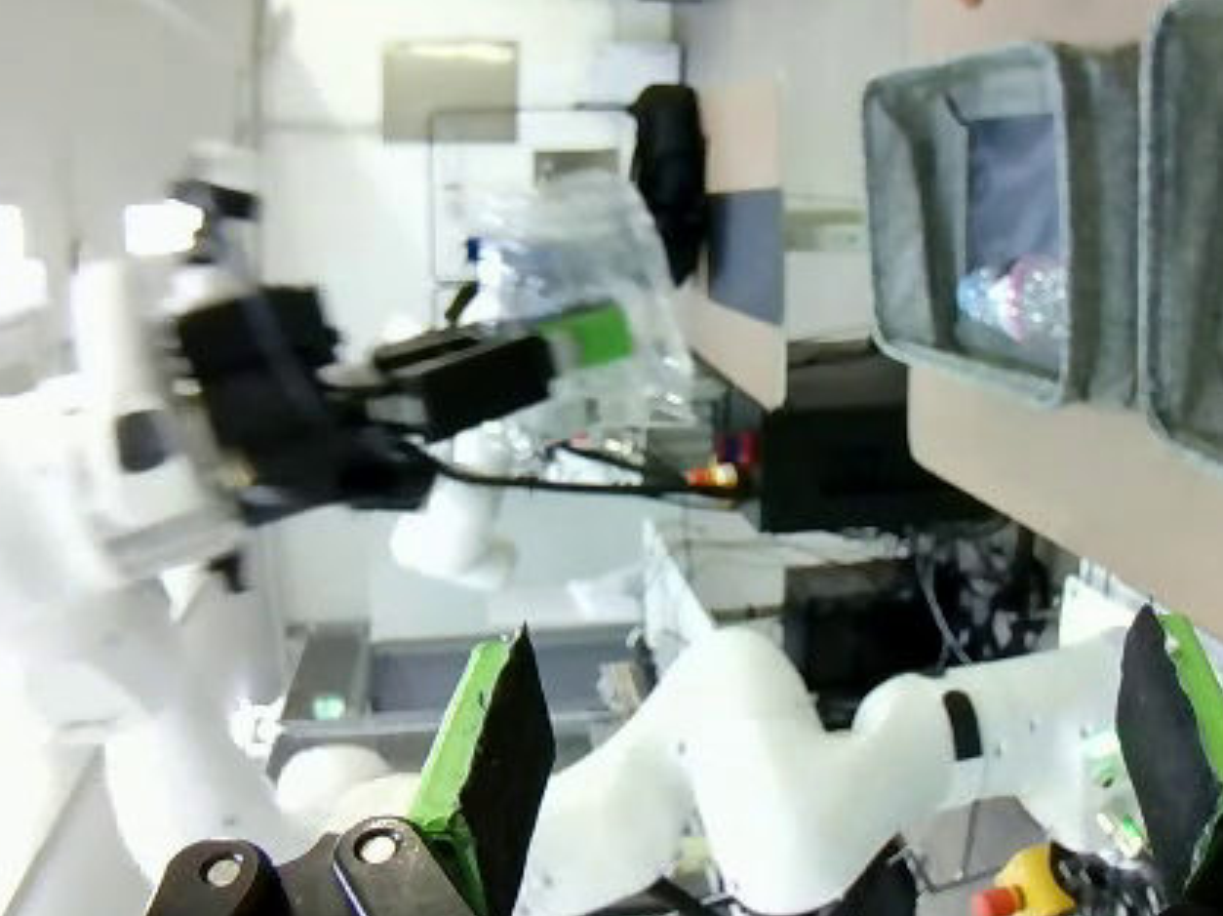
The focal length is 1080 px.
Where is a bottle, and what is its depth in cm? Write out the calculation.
Pixel: (1019, 299)
Edges: (1012, 261), (1012, 338)
Apparent span = 338 - 261 = 77 px
Physical span ≈ 5.0 cm
Depth = focal length × physical span / apparent span = 1080 × 5.0 / 77 = 70.1 cm
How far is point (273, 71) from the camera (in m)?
5.15
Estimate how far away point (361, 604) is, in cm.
513.8
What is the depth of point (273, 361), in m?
0.38
